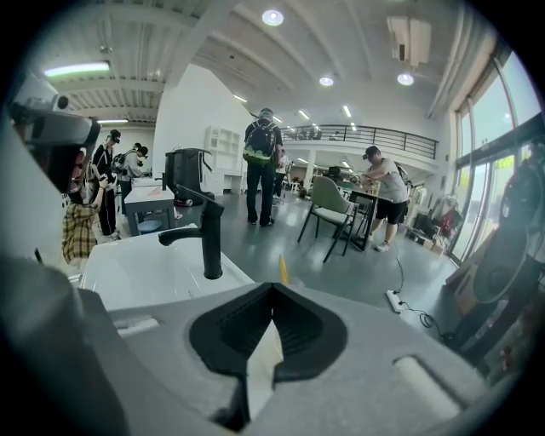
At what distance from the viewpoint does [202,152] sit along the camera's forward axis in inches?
80.00

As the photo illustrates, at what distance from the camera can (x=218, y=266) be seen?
0.873 ft

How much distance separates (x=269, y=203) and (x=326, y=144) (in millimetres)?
5120

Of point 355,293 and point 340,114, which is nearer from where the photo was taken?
point 355,293

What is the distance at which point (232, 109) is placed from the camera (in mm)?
3113

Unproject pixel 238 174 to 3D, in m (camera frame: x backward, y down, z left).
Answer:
(-3.794, -1.393, 1.109)

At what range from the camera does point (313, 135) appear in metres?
5.49

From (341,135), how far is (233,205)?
5647 mm

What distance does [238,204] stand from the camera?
2.79 metres

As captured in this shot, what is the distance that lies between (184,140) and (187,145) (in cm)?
13.8

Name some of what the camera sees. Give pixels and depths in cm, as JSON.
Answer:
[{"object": "black faucet", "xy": [208, 235], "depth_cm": 23.2}, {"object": "table", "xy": [375, 197], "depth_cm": 129.1}]

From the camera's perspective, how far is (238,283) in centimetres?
27.1

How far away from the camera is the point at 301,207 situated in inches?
140.27

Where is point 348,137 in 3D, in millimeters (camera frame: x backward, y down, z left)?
(-4450, -3466, -3207)

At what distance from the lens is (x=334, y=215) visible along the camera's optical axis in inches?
50.95

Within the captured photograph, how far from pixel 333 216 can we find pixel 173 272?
1.32 metres

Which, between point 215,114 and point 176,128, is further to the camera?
point 215,114

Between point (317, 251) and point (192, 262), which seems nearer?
point (192, 262)
